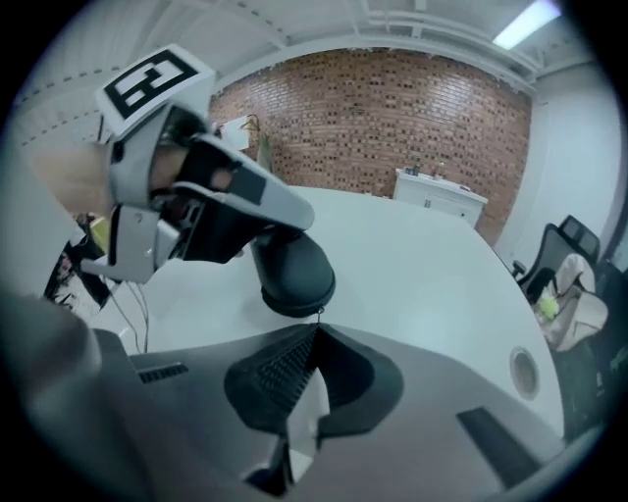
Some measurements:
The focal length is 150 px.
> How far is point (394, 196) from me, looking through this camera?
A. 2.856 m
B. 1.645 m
B.
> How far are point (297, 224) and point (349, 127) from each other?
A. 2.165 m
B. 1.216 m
A.
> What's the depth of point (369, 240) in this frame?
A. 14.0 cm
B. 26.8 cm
B.
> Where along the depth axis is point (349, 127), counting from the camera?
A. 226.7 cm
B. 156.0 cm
B.
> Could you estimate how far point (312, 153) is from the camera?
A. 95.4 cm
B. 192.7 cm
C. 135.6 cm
B.
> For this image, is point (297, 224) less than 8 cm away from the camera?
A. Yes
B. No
B.
